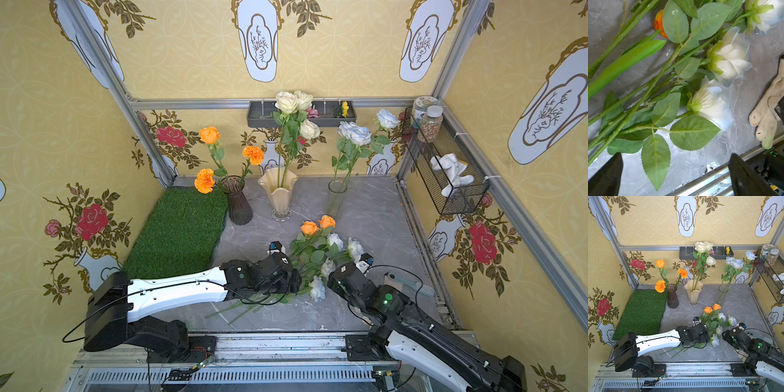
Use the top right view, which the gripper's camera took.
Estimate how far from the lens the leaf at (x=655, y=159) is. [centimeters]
15.1 cm.

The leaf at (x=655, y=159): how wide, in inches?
1.3 in.

